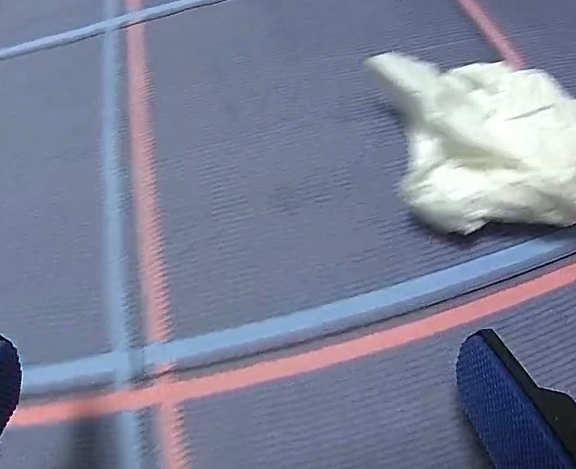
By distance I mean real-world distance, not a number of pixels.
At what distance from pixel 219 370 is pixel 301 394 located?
0.022 m

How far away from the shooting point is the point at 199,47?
207 millimetres

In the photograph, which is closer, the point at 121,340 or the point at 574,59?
the point at 121,340

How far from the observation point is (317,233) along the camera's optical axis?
0.517 feet

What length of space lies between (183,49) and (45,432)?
0.154m

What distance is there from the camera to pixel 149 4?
228mm

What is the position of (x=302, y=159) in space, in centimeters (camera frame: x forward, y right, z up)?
(17.2, 0.5, 2.4)

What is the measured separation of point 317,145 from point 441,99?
1.78 inches

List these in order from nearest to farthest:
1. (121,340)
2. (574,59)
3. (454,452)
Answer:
(454,452)
(121,340)
(574,59)

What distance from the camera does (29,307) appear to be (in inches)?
5.88

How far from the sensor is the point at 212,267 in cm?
15.4

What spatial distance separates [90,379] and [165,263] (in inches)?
1.61

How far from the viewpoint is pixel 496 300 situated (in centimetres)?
14.2

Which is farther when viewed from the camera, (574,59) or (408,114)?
(574,59)

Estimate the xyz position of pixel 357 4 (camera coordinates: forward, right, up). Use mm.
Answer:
(215, 32, 98)

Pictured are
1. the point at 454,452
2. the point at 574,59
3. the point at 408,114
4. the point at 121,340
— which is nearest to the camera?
the point at 454,452

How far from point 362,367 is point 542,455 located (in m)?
0.062

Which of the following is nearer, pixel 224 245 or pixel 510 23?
pixel 224 245

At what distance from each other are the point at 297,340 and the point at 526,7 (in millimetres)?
182

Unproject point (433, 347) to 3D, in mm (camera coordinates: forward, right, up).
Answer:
(137, 39, -30)

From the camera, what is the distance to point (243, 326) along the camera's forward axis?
0.471 ft

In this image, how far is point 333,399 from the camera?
131mm

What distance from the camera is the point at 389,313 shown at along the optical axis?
14.3 cm
